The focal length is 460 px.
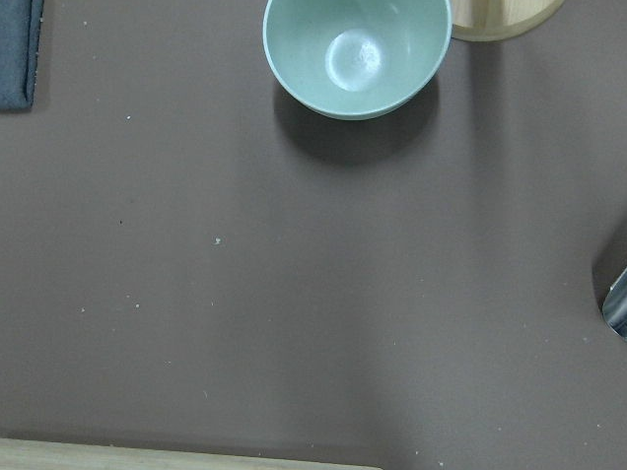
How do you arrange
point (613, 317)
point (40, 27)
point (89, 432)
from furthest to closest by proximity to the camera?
point (40, 27) > point (89, 432) > point (613, 317)

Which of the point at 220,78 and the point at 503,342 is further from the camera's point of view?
the point at 220,78

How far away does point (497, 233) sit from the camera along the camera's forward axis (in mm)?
354

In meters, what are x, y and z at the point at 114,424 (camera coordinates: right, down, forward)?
(-0.167, 0.160, 0.385)

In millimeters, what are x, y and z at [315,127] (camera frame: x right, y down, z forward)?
(2, -90, 380)

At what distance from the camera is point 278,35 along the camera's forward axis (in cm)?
34.6

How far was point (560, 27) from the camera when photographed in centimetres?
35.9

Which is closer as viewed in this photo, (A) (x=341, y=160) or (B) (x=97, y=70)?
(A) (x=341, y=160)

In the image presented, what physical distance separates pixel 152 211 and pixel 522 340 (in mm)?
318

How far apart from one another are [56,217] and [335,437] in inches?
12.03

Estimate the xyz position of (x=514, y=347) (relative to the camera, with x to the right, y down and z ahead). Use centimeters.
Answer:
(15.2, 8.5, 34.6)

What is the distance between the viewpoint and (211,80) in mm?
396

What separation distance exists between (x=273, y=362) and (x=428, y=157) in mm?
207

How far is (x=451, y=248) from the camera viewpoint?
0.358 metres

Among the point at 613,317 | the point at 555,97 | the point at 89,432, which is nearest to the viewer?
the point at 613,317

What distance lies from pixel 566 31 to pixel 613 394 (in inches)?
11.08

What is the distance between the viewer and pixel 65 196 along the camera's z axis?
406 millimetres

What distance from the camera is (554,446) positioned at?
0.337 metres

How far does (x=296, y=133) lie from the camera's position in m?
0.382

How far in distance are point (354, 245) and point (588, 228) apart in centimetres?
17.8

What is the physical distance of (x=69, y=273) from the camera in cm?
40.0

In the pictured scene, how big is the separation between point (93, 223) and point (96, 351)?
11.1cm

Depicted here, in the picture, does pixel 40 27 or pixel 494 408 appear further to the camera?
pixel 40 27
